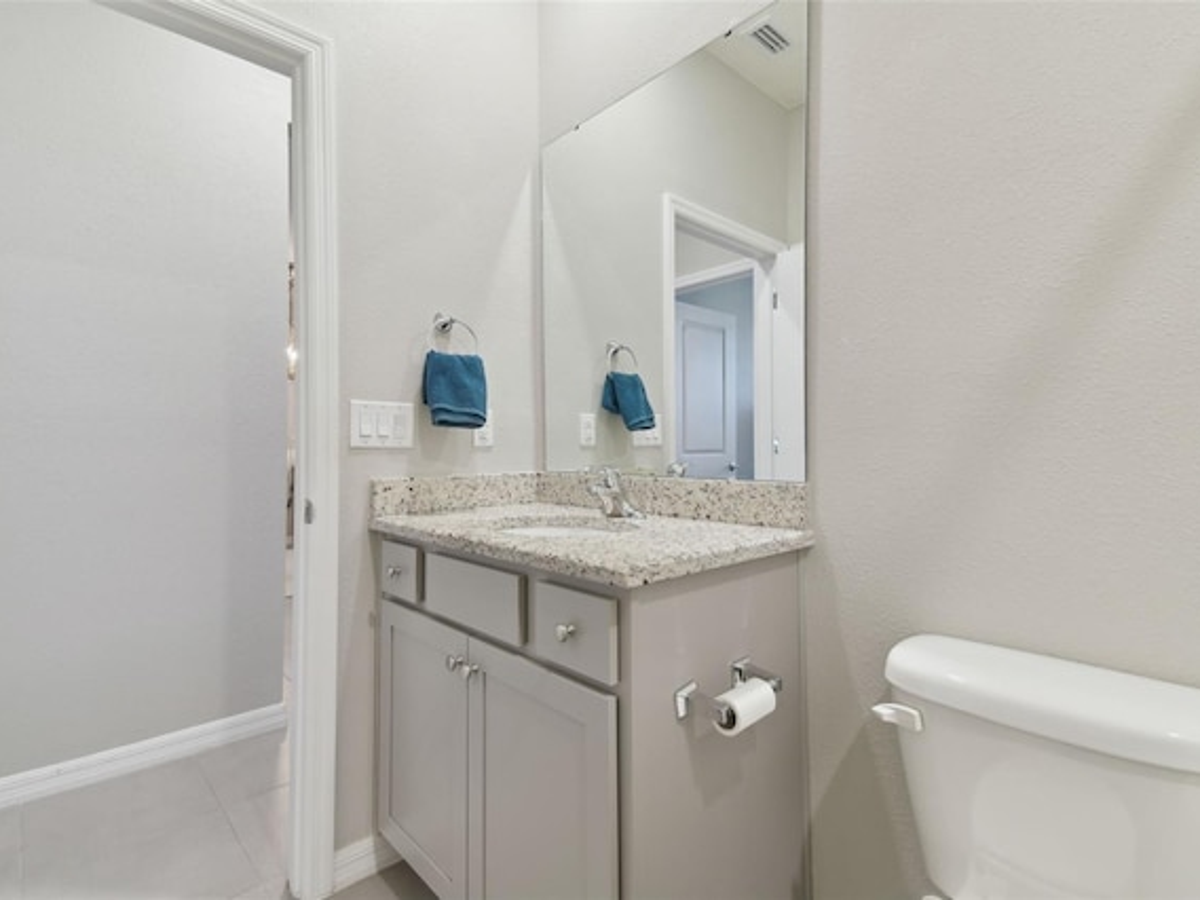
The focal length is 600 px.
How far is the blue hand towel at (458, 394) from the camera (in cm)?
162.7
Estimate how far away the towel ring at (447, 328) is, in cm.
168.9
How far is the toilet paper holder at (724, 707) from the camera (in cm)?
98.3
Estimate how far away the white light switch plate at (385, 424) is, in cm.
156.5
